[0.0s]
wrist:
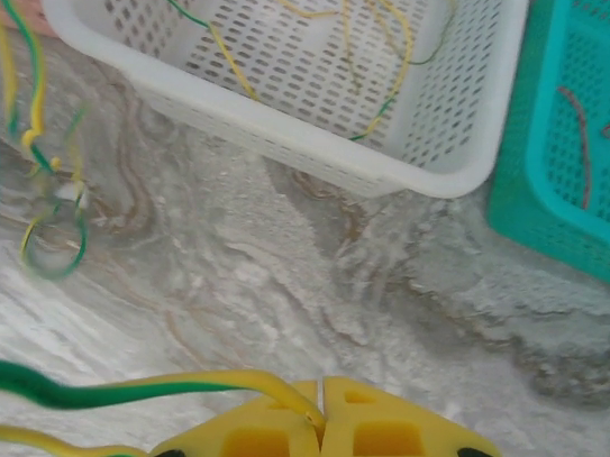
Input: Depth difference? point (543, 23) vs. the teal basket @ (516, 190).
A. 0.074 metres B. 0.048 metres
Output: B
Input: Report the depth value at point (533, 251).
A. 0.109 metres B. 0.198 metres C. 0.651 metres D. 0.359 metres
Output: D
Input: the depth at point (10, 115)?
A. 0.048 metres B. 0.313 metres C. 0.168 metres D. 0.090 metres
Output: B
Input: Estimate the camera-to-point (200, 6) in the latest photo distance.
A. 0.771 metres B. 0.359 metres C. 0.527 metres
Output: B
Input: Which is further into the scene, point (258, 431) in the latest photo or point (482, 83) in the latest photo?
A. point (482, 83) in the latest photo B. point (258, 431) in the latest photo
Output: A
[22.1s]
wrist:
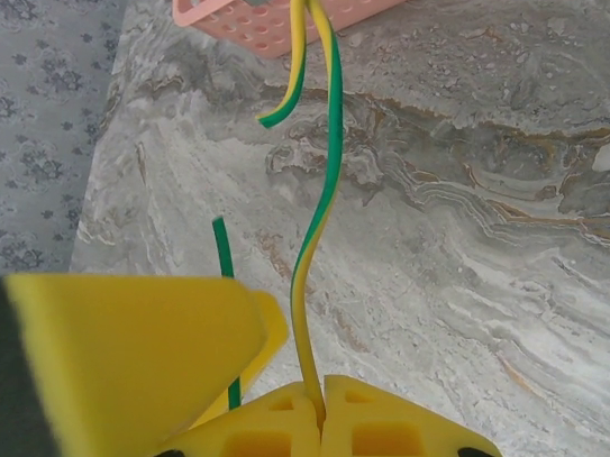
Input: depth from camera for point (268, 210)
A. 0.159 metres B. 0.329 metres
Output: B
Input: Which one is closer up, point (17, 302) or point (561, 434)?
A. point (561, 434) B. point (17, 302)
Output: B
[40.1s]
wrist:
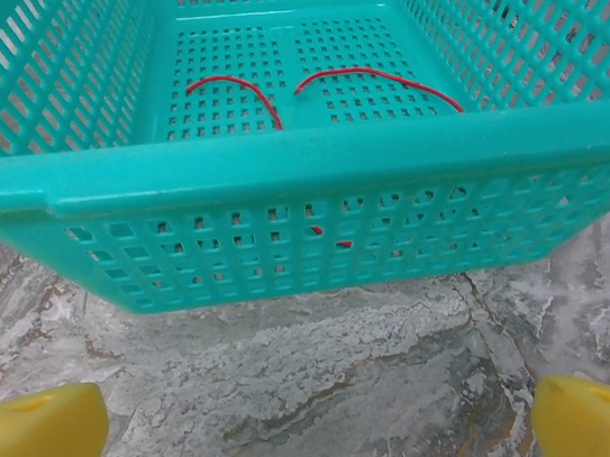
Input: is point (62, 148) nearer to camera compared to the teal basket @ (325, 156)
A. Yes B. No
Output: B
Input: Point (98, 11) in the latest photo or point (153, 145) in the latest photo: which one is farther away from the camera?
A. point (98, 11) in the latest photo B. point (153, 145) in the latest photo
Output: A
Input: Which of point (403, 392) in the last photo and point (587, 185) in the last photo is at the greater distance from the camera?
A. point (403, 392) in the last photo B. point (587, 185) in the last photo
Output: A
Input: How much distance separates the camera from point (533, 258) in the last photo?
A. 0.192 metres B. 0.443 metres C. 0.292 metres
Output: A
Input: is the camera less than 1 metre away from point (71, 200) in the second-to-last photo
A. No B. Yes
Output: B
